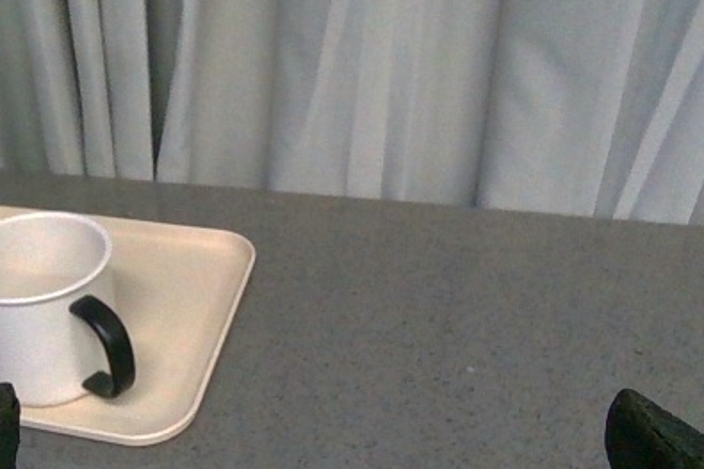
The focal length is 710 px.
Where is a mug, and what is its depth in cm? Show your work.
Pixel: (31, 277)
Edges: (20, 214), (57, 403)
Size in pixels = √((57 − 20)² + (403 − 214)²) = 193 px
True size ≈ 12.0 cm
Distance from the camera = focal length × true size / size in pixels = 710 × 12.0 / 193 = 44.1 cm
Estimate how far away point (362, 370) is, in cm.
45.4
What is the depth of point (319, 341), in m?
0.479
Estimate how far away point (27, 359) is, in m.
0.402
